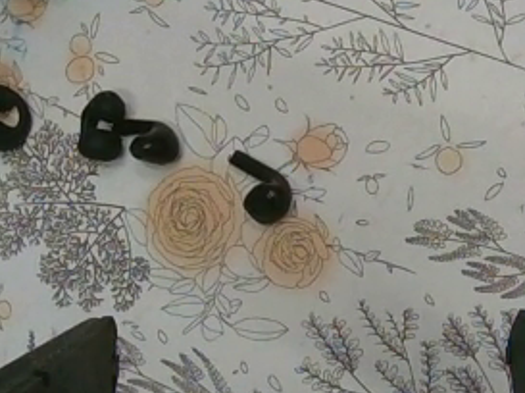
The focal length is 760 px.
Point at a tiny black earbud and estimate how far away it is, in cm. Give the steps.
Position in the image: (102, 114)
Edges: (98, 160), (105, 91)
Span in pixels = √((105 - 98)² + (160 - 91)²) = 69 px
Real span ≈ 2.6 cm
Depth = focal length · real span / span in pixels = 760 · 2.6 / 69 = 28.6 cm
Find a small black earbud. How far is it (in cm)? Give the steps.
Position in the image: (266, 201)
Edges: (255, 159), (275, 221)
Span in pixels = √((275 - 255)² + (221 - 159)²) = 65 px
Real span ≈ 2.4 cm
Depth = focal length · real span / span in pixels = 760 · 2.4 / 65 = 28.1 cm
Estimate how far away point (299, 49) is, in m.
0.28
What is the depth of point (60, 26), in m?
0.30
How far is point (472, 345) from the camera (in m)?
0.26
